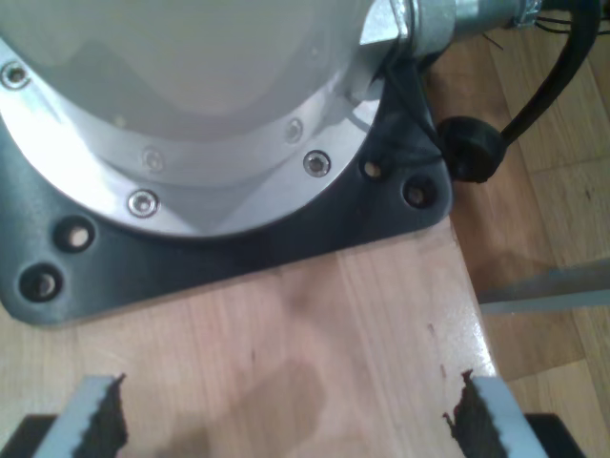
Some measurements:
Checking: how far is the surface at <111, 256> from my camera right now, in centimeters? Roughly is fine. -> 18 cm
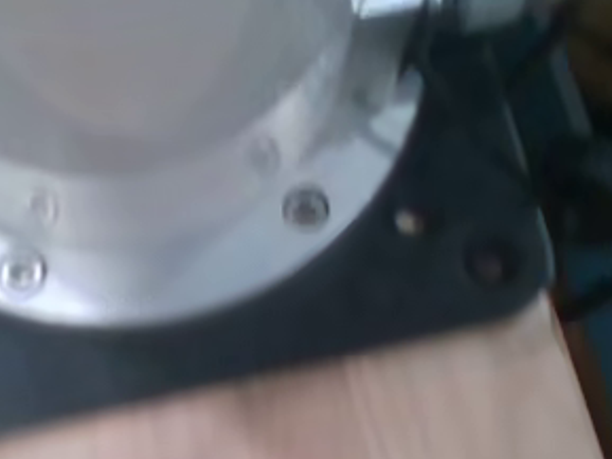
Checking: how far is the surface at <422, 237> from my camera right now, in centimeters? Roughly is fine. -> 24 cm
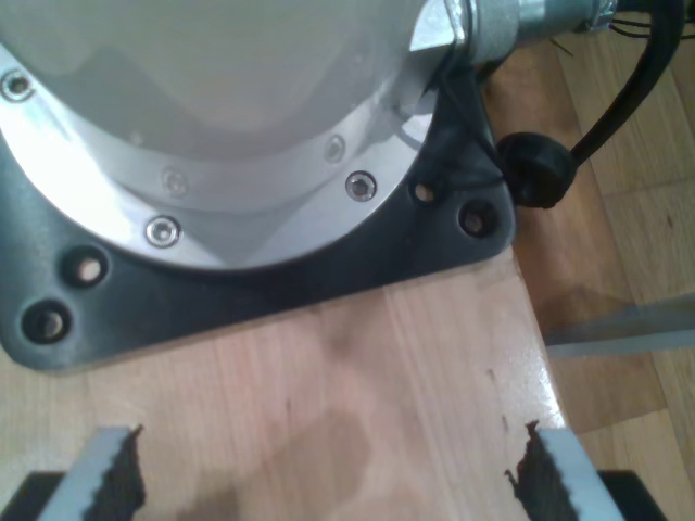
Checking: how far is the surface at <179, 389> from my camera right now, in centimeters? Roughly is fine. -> 18 cm
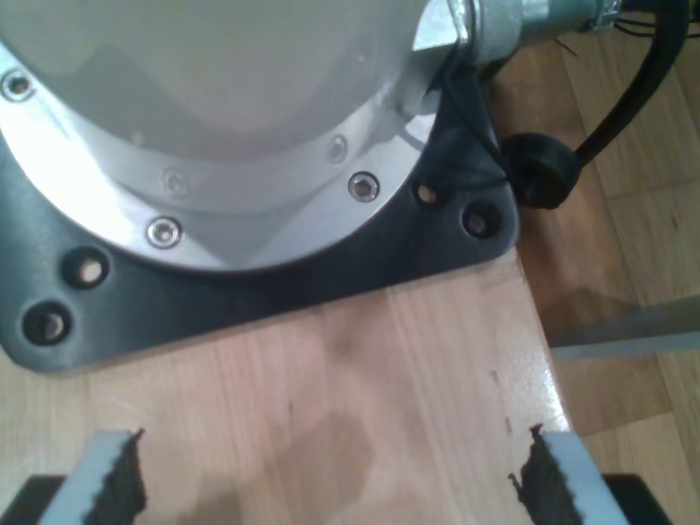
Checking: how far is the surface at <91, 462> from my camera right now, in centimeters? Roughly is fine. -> 11 cm
